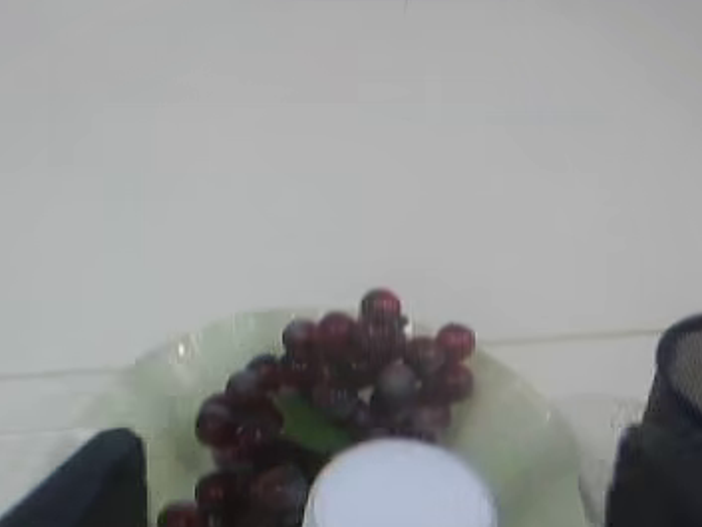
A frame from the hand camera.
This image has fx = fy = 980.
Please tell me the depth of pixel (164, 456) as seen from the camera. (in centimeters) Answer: 43.4 centimeters
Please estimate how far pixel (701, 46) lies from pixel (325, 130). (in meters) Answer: 0.418 meters
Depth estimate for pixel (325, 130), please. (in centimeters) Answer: 76.9 centimeters
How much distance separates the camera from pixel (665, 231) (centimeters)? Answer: 66.7 centimeters
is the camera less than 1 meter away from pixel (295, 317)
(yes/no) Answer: Yes
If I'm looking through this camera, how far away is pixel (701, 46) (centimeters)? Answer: 95.0 centimeters
